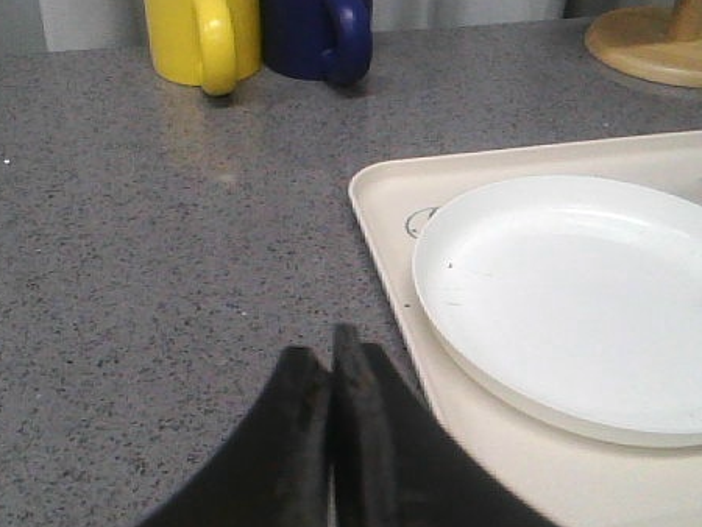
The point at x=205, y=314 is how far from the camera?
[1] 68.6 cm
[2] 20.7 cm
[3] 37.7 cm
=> 3
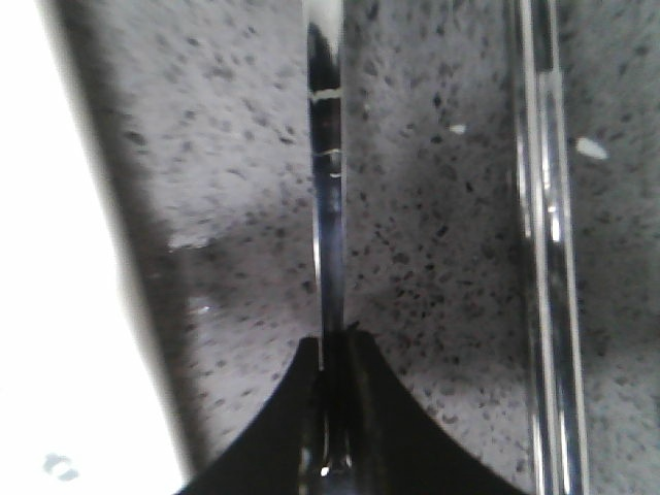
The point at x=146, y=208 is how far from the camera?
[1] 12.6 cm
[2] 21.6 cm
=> 1
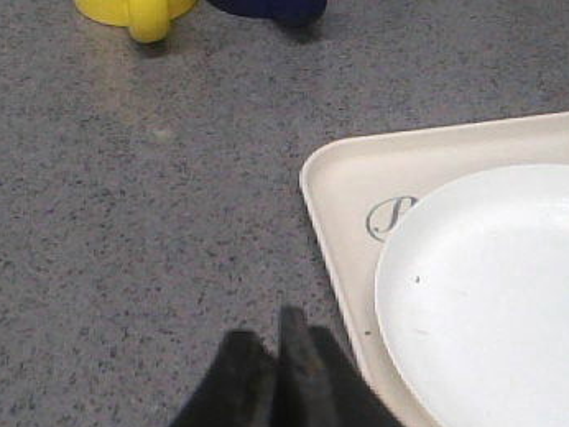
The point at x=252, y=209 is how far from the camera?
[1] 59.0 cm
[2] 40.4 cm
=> 2
